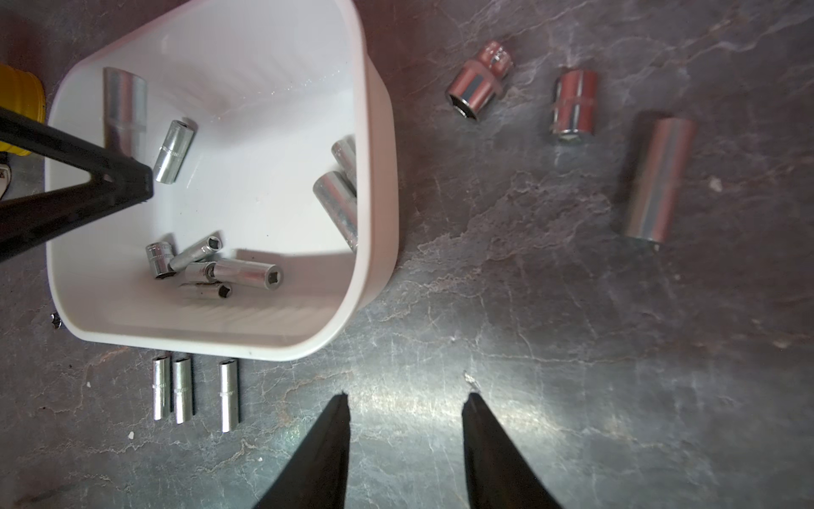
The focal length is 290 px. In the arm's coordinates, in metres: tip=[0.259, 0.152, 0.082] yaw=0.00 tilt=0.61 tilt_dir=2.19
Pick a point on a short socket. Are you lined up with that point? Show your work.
Short socket: pixel (159, 251)
Going straight down, the gripper lands at: (452, 349)
Offset right in the image ≈ -0.239 m
Offset up in the image ≈ 0.052 m
Image right, in the arm's axes = (cos(yaw), sin(yaw)) = (cos(0.00), sin(0.00)) = (1.000, 0.000)
Image up, in the arm's axes = (-sin(yaw), cos(yaw)) = (0.000, 1.000)
Move = offset right × image right + offset up × image up = -0.239 × (1.000, 0.000) + 0.052 × (0.000, 1.000) = (-0.239, 0.052) m
New position = tip + move = (0.259, 0.152) + (-0.239, 0.052) = (0.020, 0.204) m
Distance to move = √((-0.239)² + 0.052²) = 0.245 m
Lined up (within 0.02 m)? 0.245 ≥ 0.02, so no
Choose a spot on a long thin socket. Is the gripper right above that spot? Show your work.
Long thin socket: pixel (233, 419)
Going straight down, the gripper lands at: (452, 349)
Offset right in the image ≈ -0.162 m
Offset up in the image ≈ -0.065 m
Image right, in the arm's axes = (cos(yaw), sin(yaw)) = (cos(0.00), sin(0.00)) = (1.000, 0.000)
Image up, in the arm's axes = (-sin(yaw), cos(yaw)) = (0.000, 1.000)
Move = offset right × image right + offset up × image up = -0.162 × (1.000, 0.000) + (-0.065) × (0.000, 1.000) = (-0.162, -0.065) m
New position = tip + move = (0.259, 0.152) + (-0.162, -0.065) = (0.097, 0.087) m
Distance to move = √((-0.162)² + (-0.065)²) = 0.175 m
Lined up (within 0.02 m)? 0.175 ≥ 0.02, so no
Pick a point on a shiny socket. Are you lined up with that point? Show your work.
Shiny socket: pixel (335, 193)
Going straight down, the gripper lands at: (452, 349)
Offset right in the image ≈ -0.065 m
Offset up in the image ≈ 0.084 m
Image right, in the arm's axes = (cos(yaw), sin(yaw)) = (cos(0.00), sin(0.00)) = (1.000, 0.000)
Image up, in the arm's axes = (-sin(yaw), cos(yaw)) = (0.000, 1.000)
Move = offset right × image right + offset up × image up = -0.065 × (1.000, 0.000) + 0.084 × (0.000, 1.000) = (-0.065, 0.084) m
New position = tip + move = (0.259, 0.152) + (-0.065, 0.084) = (0.194, 0.236) m
Distance to move = √((-0.065)² + 0.084²) = 0.106 m
Lined up (within 0.02 m)? 0.106 ≥ 0.02, so no
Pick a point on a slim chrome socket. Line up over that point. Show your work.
Slim chrome socket: pixel (255, 274)
Going straight down, the gripper lands at: (452, 349)
Offset right in the image ≈ -0.129 m
Offset up in the image ≈ 0.037 m
Image right, in the arm's axes = (cos(yaw), sin(yaw)) = (cos(0.00), sin(0.00)) = (1.000, 0.000)
Image up, in the arm's axes = (-sin(yaw), cos(yaw)) = (0.000, 1.000)
Move = offset right × image right + offset up × image up = -0.129 × (1.000, 0.000) + 0.037 × (0.000, 1.000) = (-0.129, 0.037) m
New position = tip + move = (0.259, 0.152) + (-0.129, 0.037) = (0.130, 0.189) m
Distance to move = √((-0.129)² + 0.037²) = 0.134 m
Lined up to begin with (within 0.02 m)? 0.134 ≥ 0.02, so no
